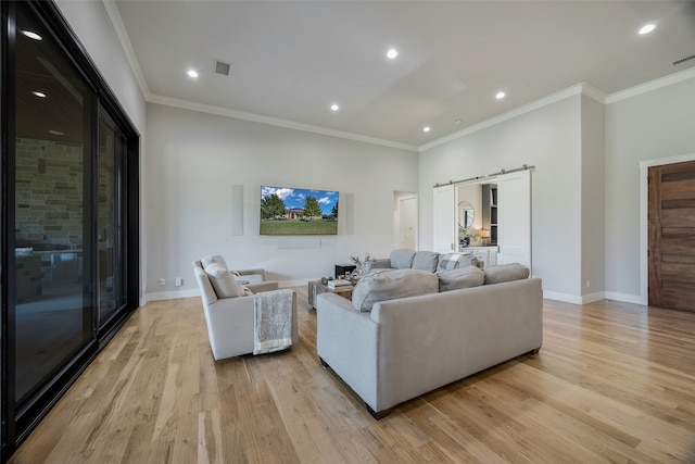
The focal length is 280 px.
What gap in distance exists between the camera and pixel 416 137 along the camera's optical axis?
692 cm

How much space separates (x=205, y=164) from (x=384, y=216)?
13.6ft

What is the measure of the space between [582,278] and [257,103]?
20.5ft

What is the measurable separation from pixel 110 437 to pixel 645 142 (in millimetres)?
7248

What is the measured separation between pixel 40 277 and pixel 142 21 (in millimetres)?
2834

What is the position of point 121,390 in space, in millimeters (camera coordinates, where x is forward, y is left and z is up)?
(2092, 1692, -1185)

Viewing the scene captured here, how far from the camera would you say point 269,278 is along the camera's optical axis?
5730 millimetres

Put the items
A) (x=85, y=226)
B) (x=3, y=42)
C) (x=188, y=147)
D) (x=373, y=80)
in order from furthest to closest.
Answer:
1. (x=188, y=147)
2. (x=373, y=80)
3. (x=85, y=226)
4. (x=3, y=42)

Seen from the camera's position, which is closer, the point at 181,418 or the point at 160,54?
the point at 181,418

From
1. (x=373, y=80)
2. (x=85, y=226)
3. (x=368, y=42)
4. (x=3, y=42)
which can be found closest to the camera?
(x=3, y=42)

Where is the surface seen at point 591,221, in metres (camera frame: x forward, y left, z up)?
(4.68, -4.08, 0.18)

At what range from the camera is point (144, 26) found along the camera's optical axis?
314 centimetres

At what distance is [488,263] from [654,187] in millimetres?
2735

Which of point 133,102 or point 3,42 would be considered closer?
point 3,42

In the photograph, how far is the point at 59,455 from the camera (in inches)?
57.9

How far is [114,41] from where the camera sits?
305cm

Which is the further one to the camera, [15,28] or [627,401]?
[627,401]

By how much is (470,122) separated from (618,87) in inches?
89.6

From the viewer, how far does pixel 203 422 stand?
1739mm

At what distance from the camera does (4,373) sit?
144 centimetres

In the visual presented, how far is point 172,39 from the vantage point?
337cm

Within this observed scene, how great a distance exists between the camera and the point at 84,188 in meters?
2.51

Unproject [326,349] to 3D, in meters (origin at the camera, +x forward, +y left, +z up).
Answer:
(2.35, 0.18, -0.98)
